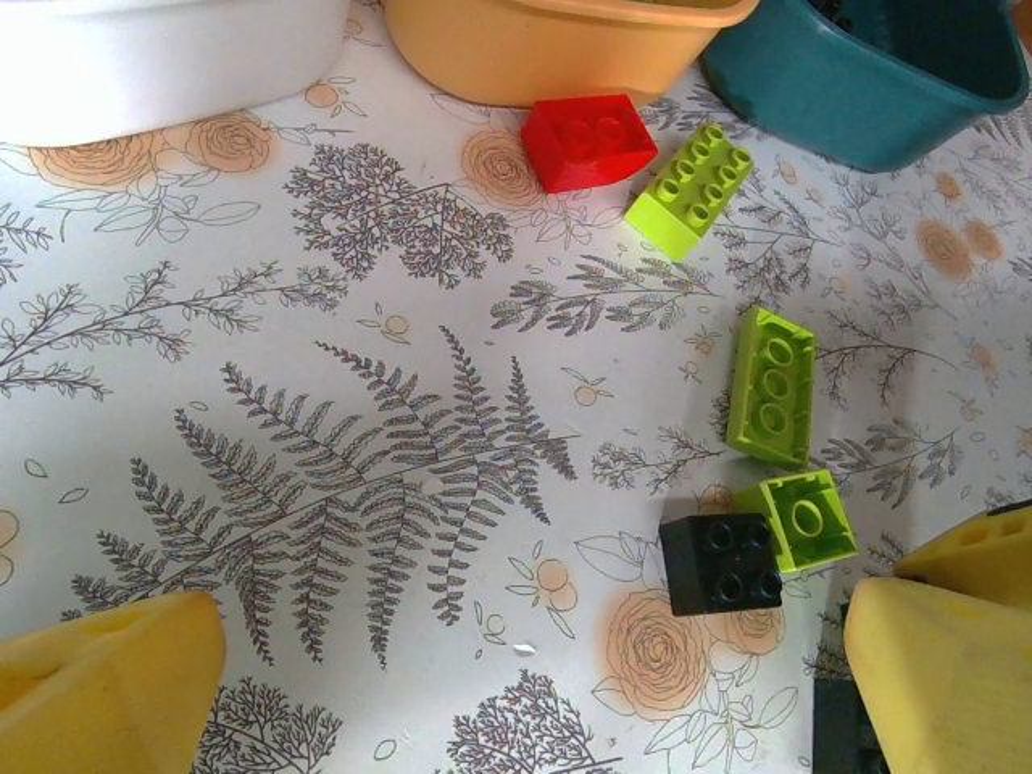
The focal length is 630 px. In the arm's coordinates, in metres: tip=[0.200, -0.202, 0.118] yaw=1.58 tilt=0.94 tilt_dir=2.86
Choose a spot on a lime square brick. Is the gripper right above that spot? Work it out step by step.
Lime square brick: pixel (800, 503)
Where the gripper would land: (402, 649)
Error right in the image: about 0.134 m
Error up in the image: about 0.048 m
Image right, in the arm's axes = (cos(yaw), sin(yaw)) = (cos(1.58), sin(1.58)) = (-0.009, 1.000)
Image up, in the arm's axes = (-sin(yaw), cos(yaw)) = (-1.000, -0.009)
Move = error right * image right + error up * image up = 0.134 * (-0.009, 1.000) + 0.048 * (-1.000, -0.009) = (-0.049, 0.134) m
New position = tip + move = (0.200, -0.202) + (-0.049, 0.134) = (0.151, -0.068) m
Length of the move = sqrt((-0.049)^2 + 0.134^2) = 0.143 m
Lined up (within 0.02 m)? 0.143 >= 0.02, so no
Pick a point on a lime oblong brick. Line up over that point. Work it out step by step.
Lime oblong brick: pixel (674, 210)
Where the gripper would land: (402, 649)
Error right in the image: about 0.096 m
Error up in the image: about 0.168 m
Image right, in the arm's axes = (cos(yaw), sin(yaw)) = (cos(1.58), sin(1.58)) = (-0.009, 1.000)
Image up, in the arm's axes = (-sin(yaw), cos(yaw)) = (-1.000, -0.009)
Move = error right * image right + error up * image up = 0.096 * (-0.009, 1.000) + 0.168 * (-1.000, -0.009) = (-0.169, 0.094) m
New position = tip + move = (0.200, -0.202) + (-0.169, 0.094) = (0.031, -0.108) m
Length of the move = sqrt((-0.169)^2 + 0.094^2) = 0.193 m
Lined up before the move (within 0.02 m)? 0.193 >= 0.02, so no
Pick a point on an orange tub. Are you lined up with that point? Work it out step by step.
Orange tub: pixel (495, 52)
Where the gripper would land: (402, 649)
Error right in the image: about 0.012 m
Error up in the image: about 0.208 m
Image right, in the arm's axes = (cos(yaw), sin(yaw)) = (cos(1.58), sin(1.58)) = (-0.009, 1.000)
Image up, in the arm's axes = (-sin(yaw), cos(yaw)) = (-1.000, -0.009)
Move = error right * image right + error up * image up = 0.012 * (-0.009, 1.000) + 0.208 * (-1.000, -0.009) = (-0.208, 0.010) m
New position = tip + move = (0.200, -0.202) + (-0.208, 0.010) = (-0.008, -0.192) m
Length of the move = sqrt((-0.208)^2 + 0.010^2) = 0.208 m
Lined up (within 0.02 m)? 0.208 >= 0.02, so no
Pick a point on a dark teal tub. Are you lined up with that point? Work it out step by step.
Dark teal tub: pixel (873, 95)
Where the gripper would land: (402, 649)
Error right in the image: about 0.194 m
Error up in the image: about 0.241 m
Image right, in the arm's axes = (cos(yaw), sin(yaw)) = (cos(1.58), sin(1.58)) = (-0.009, 1.000)
Image up, in the arm's axes = (-sin(yaw), cos(yaw)) = (-1.000, -0.009)
Move = error right * image right + error up * image up = 0.194 * (-0.009, 1.000) + 0.241 * (-1.000, -0.009) = (-0.243, 0.192) m
New position = tip + move = (0.200, -0.202) + (-0.243, 0.192) = (-0.043, -0.010) m
Length of the move = sqrt((-0.243)^2 + 0.192^2) = 0.310 m
Lined up (within 0.02 m)? 0.310 >= 0.02, so no
